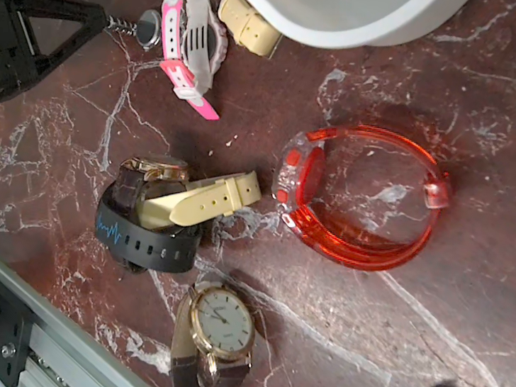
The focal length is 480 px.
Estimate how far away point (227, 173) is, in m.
0.30
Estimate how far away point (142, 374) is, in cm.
34.1
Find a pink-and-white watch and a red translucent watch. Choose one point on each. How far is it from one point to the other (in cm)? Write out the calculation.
Pink-and-white watch: at (191, 29), depth ≈ 28.3 cm
Red translucent watch: at (338, 239), depth ≈ 24.6 cm
Difference in the image plane ≈ 13.2 cm
Depth difference = 28.3 − 24.6 = 3.7 cm
Total distance = √(difference in the image plane² + depth difference²) = √(13.2² + 3.7²) = 13.7 cm
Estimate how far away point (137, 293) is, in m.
0.35
